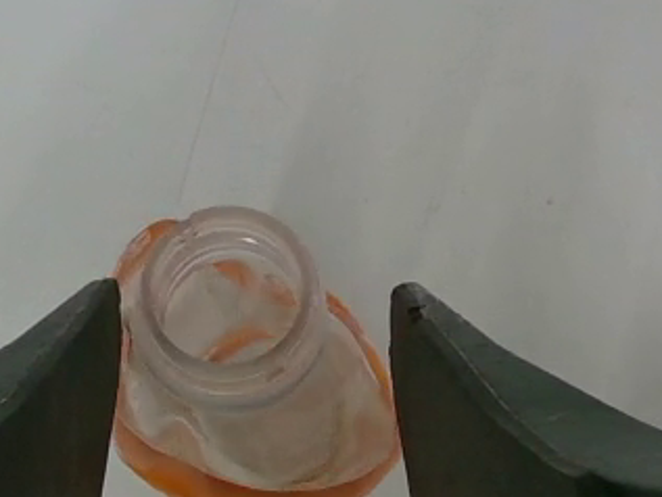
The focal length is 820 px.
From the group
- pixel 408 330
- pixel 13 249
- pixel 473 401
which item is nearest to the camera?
pixel 473 401

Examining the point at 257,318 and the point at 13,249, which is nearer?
the point at 257,318

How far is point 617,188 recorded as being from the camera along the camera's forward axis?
355 millimetres

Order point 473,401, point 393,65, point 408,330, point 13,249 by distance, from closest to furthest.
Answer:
point 473,401
point 408,330
point 13,249
point 393,65

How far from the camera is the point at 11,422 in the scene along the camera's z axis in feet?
0.28

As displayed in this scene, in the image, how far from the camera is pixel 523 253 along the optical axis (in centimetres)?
34.7

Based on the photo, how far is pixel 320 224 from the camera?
1.152 feet

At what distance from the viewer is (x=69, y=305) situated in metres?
0.13

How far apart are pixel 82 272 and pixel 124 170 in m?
0.05

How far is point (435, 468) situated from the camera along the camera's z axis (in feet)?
0.38

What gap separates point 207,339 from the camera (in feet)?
0.49

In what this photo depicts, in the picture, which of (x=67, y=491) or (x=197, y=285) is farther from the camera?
(x=197, y=285)

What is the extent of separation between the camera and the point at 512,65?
0.37 meters

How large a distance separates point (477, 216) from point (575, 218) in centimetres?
4.0

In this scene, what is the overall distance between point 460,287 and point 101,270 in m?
0.15

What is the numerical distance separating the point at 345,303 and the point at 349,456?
0.17 m

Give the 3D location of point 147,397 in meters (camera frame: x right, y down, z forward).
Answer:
(-0.033, 0.027, 0.147)

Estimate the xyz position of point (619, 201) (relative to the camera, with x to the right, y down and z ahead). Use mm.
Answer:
(120, -20, 354)

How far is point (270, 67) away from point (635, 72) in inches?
6.44

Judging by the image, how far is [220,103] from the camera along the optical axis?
1.212 ft

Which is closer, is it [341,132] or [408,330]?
[408,330]

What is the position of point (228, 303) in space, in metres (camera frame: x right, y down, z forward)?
(-0.019, 0.010, 0.151)
